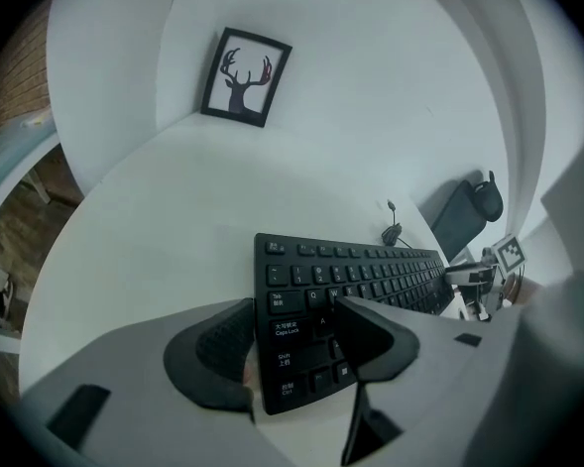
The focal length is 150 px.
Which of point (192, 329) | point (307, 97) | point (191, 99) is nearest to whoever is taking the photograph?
point (192, 329)

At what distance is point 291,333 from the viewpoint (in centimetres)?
8.8

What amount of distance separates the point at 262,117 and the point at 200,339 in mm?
389

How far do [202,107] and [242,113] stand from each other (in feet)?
0.295

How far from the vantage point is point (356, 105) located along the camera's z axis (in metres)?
0.291

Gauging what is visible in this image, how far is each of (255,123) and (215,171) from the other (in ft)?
0.692

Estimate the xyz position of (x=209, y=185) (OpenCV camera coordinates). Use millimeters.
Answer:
(-94, -54, 154)

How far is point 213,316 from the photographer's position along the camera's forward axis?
0.206 ft

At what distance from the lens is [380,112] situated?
29.8 centimetres

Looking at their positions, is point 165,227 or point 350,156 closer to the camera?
point 165,227

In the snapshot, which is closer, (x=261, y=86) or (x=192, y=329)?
(x=192, y=329)

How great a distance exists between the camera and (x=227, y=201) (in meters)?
0.152

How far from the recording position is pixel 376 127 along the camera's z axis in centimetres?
33.3

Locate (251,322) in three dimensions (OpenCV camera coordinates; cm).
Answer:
(-2.6, 5.7, 8.6)

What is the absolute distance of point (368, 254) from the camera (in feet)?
0.416

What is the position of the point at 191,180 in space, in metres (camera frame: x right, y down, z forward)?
(-0.116, -0.059, 0.148)

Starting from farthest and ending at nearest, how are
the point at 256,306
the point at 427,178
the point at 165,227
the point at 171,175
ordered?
the point at 427,178 → the point at 171,175 → the point at 165,227 → the point at 256,306

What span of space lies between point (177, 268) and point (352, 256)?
0.466ft

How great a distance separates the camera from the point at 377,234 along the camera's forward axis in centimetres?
23.7

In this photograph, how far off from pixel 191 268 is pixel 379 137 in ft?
1.729

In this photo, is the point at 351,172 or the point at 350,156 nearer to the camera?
the point at 351,172

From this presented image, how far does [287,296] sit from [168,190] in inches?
6.22

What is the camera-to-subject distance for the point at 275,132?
0.313 metres
